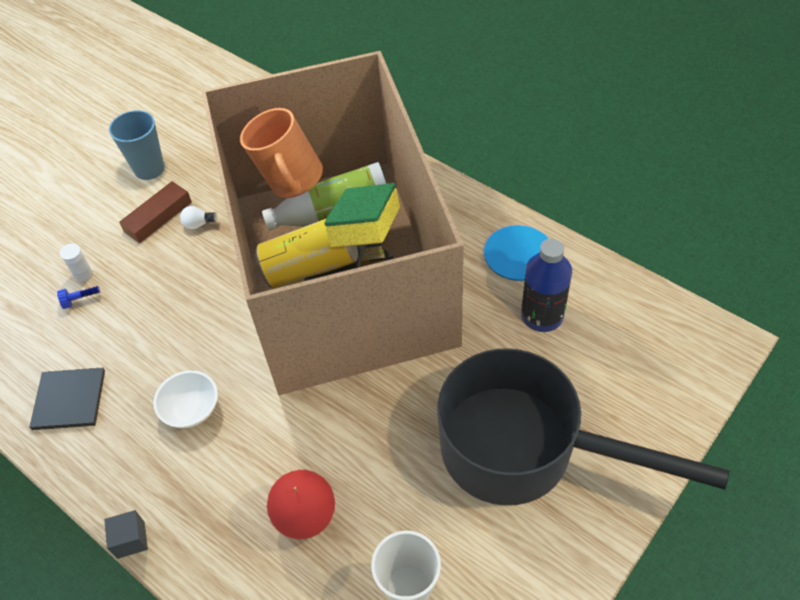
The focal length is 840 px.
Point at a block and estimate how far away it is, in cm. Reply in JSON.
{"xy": [155, 212], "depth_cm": 130.8}
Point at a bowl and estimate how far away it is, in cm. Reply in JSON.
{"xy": [185, 399], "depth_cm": 113.3}
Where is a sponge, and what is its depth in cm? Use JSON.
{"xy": [362, 215], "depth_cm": 101.0}
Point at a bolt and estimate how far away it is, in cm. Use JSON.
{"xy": [69, 297], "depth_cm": 122.6}
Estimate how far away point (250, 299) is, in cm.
95.7
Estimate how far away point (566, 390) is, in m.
1.031
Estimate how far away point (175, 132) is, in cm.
145.0
